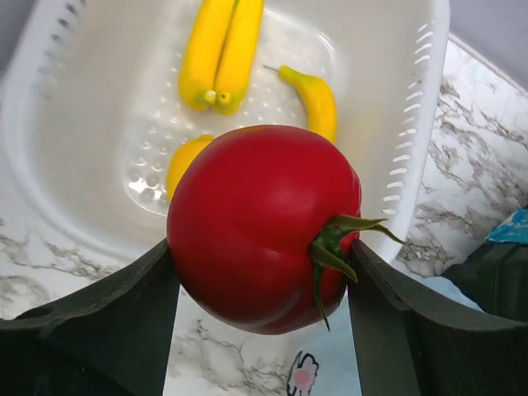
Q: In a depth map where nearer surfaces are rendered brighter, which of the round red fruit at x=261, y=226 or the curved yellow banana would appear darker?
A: The curved yellow banana
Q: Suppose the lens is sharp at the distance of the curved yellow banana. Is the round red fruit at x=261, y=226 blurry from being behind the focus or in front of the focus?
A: In front of the focus
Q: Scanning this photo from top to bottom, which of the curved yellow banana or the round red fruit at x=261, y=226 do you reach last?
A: The round red fruit
